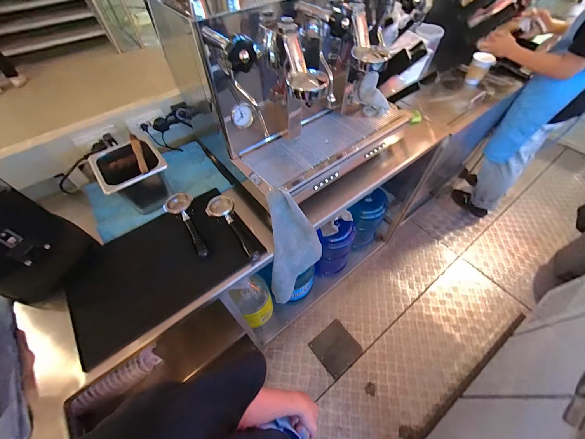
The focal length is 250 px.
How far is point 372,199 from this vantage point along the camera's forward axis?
1.311 metres

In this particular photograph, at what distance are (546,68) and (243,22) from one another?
1.266 metres

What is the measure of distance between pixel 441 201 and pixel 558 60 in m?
1.002

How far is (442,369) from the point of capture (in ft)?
3.996

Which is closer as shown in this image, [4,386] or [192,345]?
[4,386]

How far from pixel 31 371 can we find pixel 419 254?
173.7 centimetres

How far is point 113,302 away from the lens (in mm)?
578

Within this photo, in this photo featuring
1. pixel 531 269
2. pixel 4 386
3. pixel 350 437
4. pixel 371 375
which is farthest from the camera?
pixel 531 269

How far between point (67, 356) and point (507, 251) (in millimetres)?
2157

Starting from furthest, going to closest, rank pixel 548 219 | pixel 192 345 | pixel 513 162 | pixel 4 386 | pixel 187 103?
pixel 548 219 > pixel 513 162 > pixel 192 345 > pixel 187 103 > pixel 4 386

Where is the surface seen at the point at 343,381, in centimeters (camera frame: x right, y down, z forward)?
(24.6, 78.7, 119.6)

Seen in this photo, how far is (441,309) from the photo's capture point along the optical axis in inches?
54.76

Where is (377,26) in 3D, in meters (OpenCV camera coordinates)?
(0.245, -0.554, 0.708)

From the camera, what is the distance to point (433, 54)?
115.0cm

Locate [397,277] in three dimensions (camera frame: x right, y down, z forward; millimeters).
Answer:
(642, 355, 1506)

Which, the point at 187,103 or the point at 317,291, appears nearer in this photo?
the point at 187,103

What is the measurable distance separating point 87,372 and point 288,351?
37.14 inches

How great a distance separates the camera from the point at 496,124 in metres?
1.329

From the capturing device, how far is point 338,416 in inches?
43.50

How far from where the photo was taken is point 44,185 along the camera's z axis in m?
0.803

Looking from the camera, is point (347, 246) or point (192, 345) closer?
point (192, 345)

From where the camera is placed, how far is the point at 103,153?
684mm

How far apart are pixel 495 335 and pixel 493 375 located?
0.355 metres
